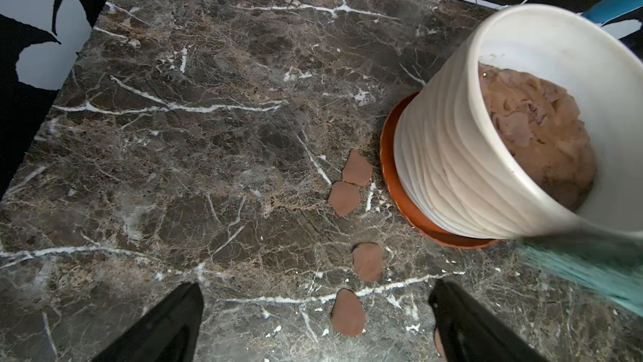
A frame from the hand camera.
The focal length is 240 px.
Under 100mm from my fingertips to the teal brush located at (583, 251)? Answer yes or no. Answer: no
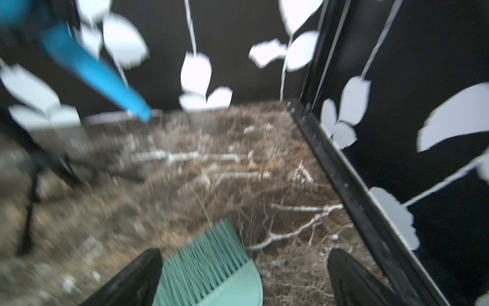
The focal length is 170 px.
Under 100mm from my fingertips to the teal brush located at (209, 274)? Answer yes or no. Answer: no
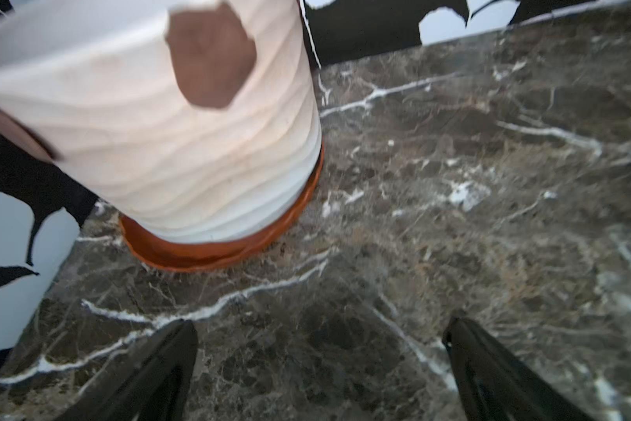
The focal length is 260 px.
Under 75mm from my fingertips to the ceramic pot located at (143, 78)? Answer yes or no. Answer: no
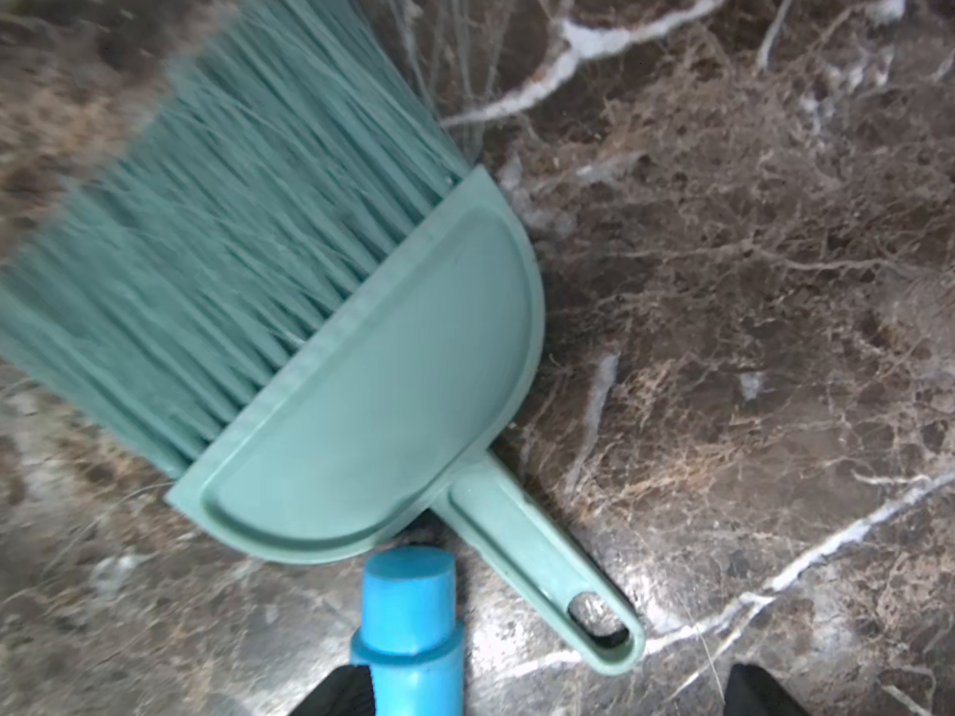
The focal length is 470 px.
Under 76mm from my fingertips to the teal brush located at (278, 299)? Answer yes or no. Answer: no
